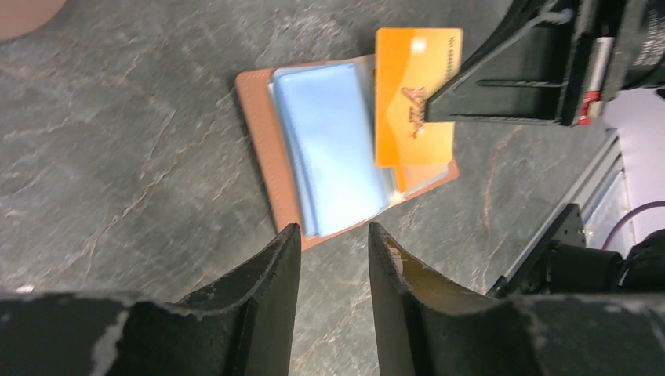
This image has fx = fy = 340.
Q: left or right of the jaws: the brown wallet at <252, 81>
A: left
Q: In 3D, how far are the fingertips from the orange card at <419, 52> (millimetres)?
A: roughly 127 mm
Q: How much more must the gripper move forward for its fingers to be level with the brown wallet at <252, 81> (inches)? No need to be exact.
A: roughly 3 in
